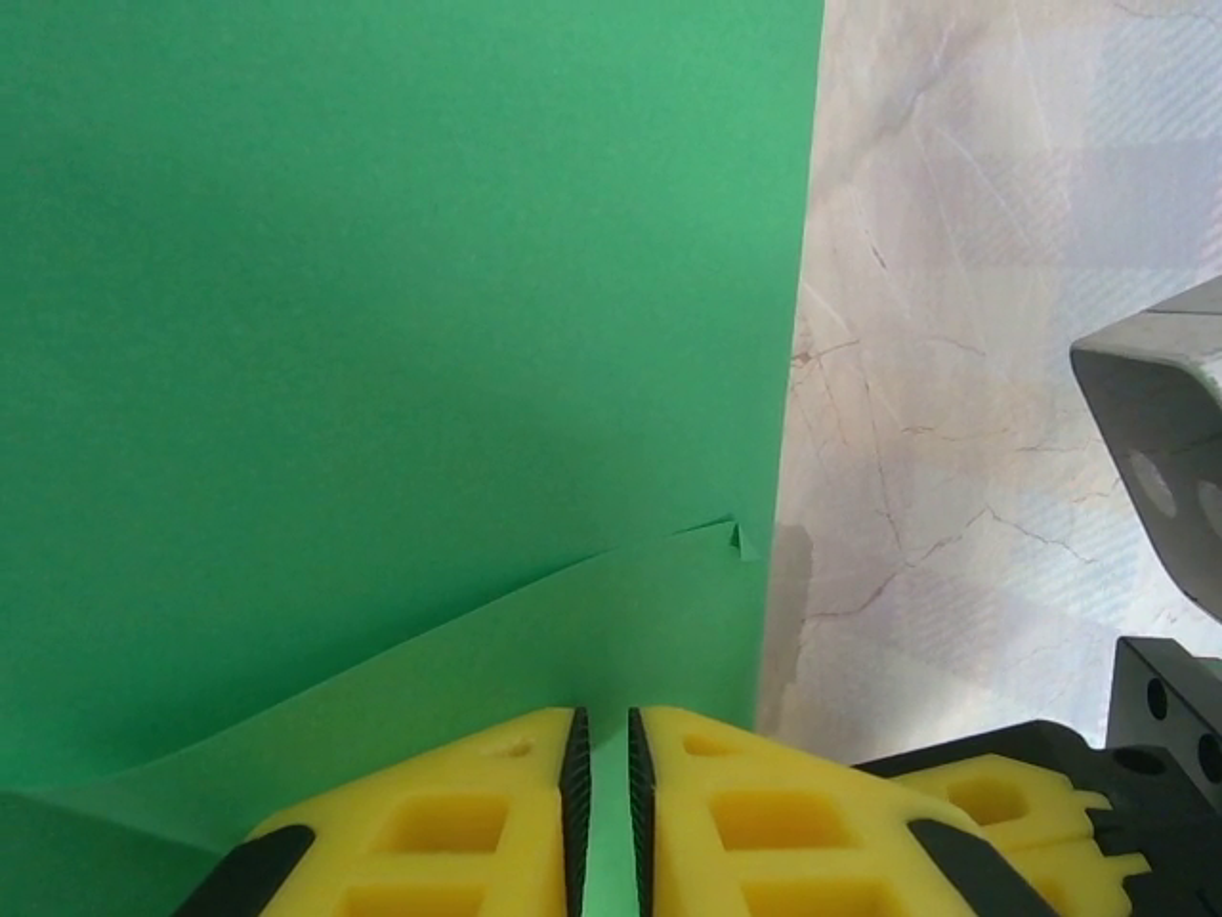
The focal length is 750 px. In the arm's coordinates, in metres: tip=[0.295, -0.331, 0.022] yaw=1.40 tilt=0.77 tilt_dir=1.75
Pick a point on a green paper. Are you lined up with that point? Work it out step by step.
Green paper: at (652, 621)
Going straight down, the gripper lands at: (597, 739)
Offset right in the image ≈ 0.008 m
Offset up in the image ≈ 0.014 m
Image right, in the arm's axes = (cos(yaw), sin(yaw)) = (cos(1.40), sin(1.40)) = (0.170, 0.985)
Image up, in the arm's axes = (-sin(yaw), cos(yaw)) = (-0.985, 0.170)
Move = offset right × image right + offset up × image up = 0.008 × (0.170, 0.985) + 0.014 × (-0.985, 0.170) = (-0.012, 0.010) m
Target = tip + move = (0.295, -0.331) + (-0.012, 0.010) = (0.283, -0.321) m
Length of the move = √((-0.012)² + 0.010²) = 0.016 m
Lined up (within 0.02 m)? 0.016 < 0.02, so yes
